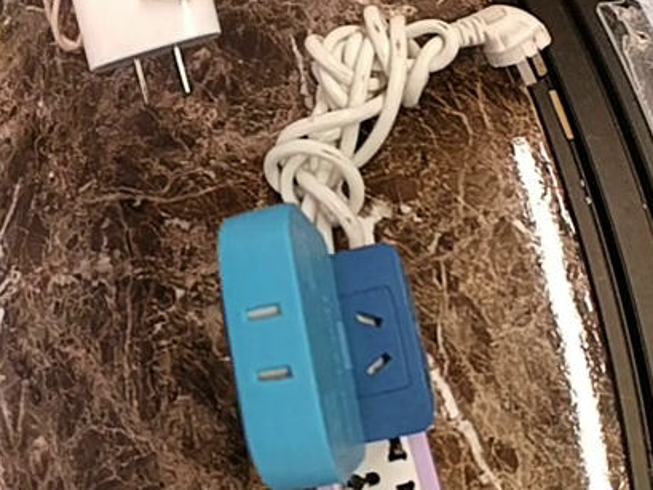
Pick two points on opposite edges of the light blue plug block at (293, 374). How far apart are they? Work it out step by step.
Real span ~ 6.0 cm
Edge pixels: (264, 209), (313, 487)
Span in the image = sqrt((313 - 264)**2 + (487 - 209)**2) = 282 px
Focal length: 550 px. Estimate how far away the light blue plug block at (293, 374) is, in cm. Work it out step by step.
Depth = focal length * real span / span in the image = 550 * 6.0 / 282 = 11.7 cm
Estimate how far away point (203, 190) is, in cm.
28.6
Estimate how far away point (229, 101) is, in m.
0.295
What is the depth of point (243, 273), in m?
0.113
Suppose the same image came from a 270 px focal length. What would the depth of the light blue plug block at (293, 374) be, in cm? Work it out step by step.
Depth = focal length * real span / span in the image = 270 * 6.0 / 282 = 5.7 cm
